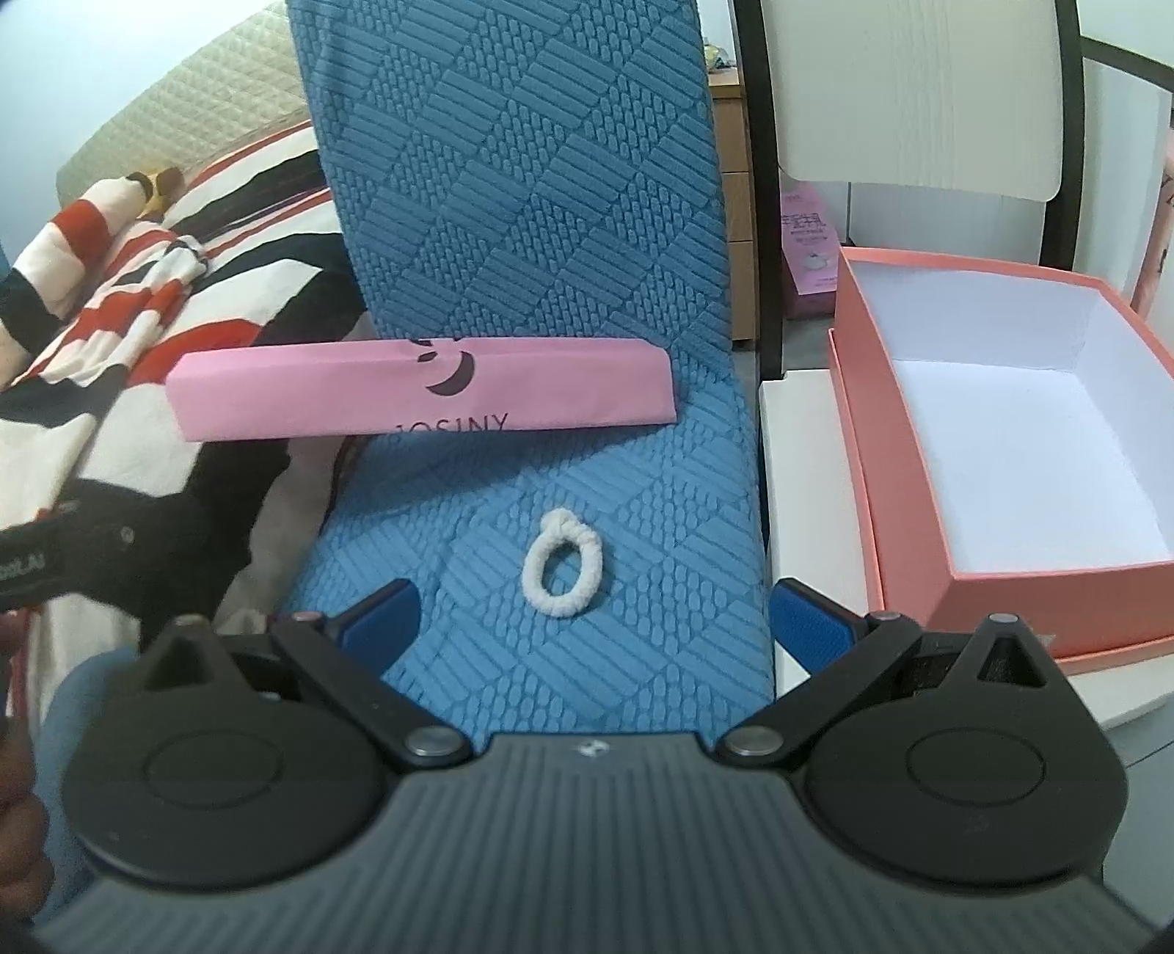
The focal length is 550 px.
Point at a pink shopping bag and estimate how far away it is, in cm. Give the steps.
Position in the image: (422, 396)
Endpoints: (418, 342), (421, 430)
Size in the image = √((421 - 418)² + (430 - 342)²) = 88 px
True size ≈ 5.9 cm
Depth = focal length × true size / size in the image = 550 × 5.9 / 88 = 36.9 cm
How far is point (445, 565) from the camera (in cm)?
37.5
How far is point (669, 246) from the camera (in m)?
0.41
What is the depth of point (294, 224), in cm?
62.2
